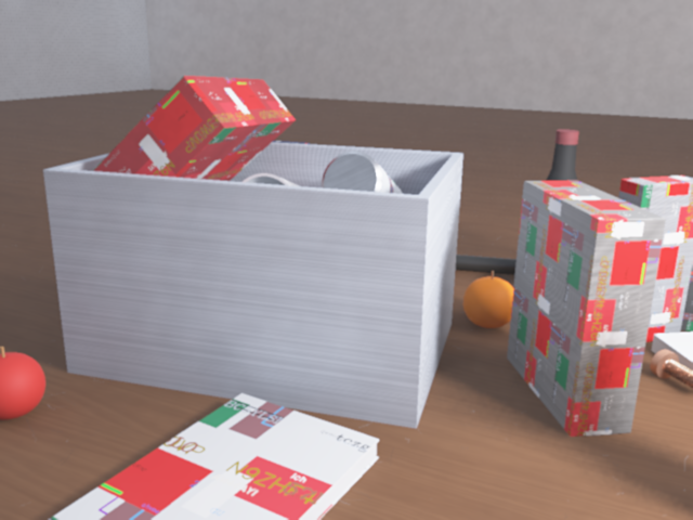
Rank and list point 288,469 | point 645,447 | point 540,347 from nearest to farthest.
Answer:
point 288,469
point 645,447
point 540,347

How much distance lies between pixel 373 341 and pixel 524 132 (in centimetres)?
234.5

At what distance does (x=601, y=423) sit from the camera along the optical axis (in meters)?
0.63

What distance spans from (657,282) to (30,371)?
0.69m

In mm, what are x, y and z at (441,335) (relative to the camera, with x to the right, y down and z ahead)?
(107, 85, 772)

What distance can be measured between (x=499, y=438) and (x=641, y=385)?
205mm

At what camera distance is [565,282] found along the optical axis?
0.63 m

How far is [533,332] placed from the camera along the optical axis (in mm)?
707

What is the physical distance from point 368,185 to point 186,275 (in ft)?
0.67

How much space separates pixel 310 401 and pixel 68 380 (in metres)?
0.26

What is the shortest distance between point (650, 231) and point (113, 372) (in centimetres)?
54.1

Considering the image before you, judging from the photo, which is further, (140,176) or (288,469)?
(140,176)

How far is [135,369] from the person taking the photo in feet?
2.32

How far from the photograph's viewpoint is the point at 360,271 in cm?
60.8

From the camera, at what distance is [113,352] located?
2.329 feet

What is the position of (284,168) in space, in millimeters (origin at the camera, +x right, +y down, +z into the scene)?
(-79, -116, 866)

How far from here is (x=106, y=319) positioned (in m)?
0.70

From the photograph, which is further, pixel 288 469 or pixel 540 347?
pixel 540 347

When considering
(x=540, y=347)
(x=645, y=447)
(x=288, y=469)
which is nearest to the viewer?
(x=288, y=469)

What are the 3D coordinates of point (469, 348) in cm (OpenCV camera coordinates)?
(14.6, 10.5, 80.9)

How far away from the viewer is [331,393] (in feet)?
2.14

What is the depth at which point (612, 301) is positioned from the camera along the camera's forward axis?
591 millimetres
